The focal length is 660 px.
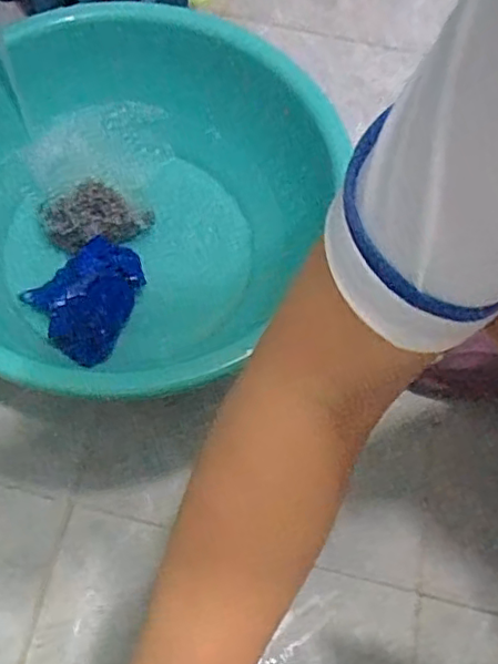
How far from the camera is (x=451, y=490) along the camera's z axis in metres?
0.599

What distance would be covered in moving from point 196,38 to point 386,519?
478mm

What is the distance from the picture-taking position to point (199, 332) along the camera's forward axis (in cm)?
61.1

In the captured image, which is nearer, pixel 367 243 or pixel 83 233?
pixel 367 243

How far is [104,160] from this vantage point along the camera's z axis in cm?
65.6

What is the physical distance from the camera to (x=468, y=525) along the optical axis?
0.593m

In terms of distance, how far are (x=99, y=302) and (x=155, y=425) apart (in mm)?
125

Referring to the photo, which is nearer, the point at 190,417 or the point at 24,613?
the point at 24,613

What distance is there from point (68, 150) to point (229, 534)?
1.571 feet

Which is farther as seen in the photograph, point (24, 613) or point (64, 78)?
point (64, 78)

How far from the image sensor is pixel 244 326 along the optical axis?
2.029 feet

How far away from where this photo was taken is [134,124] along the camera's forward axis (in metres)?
0.670

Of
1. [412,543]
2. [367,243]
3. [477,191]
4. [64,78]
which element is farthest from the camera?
[64,78]

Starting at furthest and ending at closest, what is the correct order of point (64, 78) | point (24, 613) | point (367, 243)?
point (64, 78), point (24, 613), point (367, 243)

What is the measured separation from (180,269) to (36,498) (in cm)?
24.8

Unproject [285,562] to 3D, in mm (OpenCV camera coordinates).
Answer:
(16, 109, 312)

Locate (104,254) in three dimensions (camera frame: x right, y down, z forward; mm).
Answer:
(-138, -73, 617)

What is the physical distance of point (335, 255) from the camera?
0.275 meters

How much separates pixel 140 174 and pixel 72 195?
0.235 ft

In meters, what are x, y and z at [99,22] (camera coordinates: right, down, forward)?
(-0.143, -0.292, 0.621)

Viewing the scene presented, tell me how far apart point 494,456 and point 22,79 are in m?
0.560

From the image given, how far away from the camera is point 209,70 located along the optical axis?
657 millimetres

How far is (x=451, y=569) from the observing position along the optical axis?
57.7 cm
